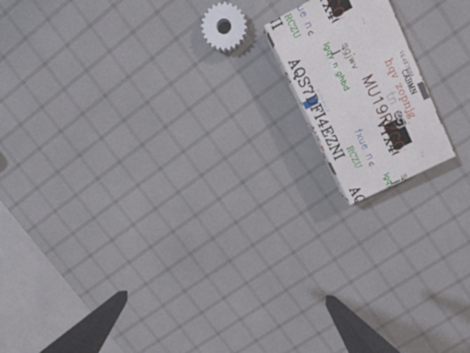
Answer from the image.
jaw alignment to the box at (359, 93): right: 7.4 cm, then up: 8.5 cm
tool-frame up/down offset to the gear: up: 13.0 cm
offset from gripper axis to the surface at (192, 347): left: 2.6 cm, then down: 8.8 cm
